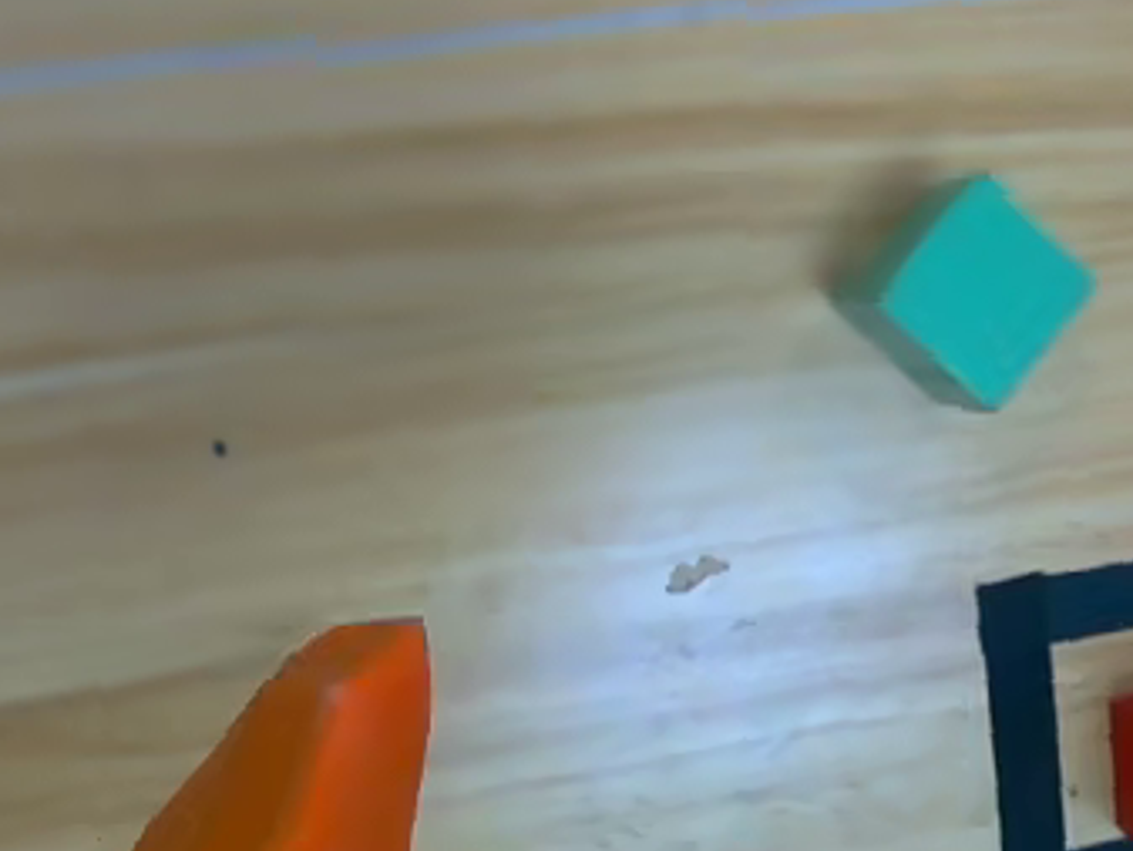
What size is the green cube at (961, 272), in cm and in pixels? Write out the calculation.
Actual size ≈ 4.4 cm
Edge pixels: (906, 225), (1047, 345)
Size in pixels = √((1047 − 906)² + (345 − 225)²) = 185 px
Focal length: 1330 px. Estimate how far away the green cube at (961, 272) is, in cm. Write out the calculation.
Distance from the camera = focal length × actual size ÷ size in pixels = 1330 × 4.4 ÷ 185 = 31.6 cm
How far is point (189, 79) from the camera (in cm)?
30.5
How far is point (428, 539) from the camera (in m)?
0.335
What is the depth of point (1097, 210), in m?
0.351
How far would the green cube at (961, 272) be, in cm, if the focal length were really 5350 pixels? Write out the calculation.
Distance from the camera = focal length × actual size ÷ size in pixels = 5350 × 4.4 ÷ 185 = 127.2 cm
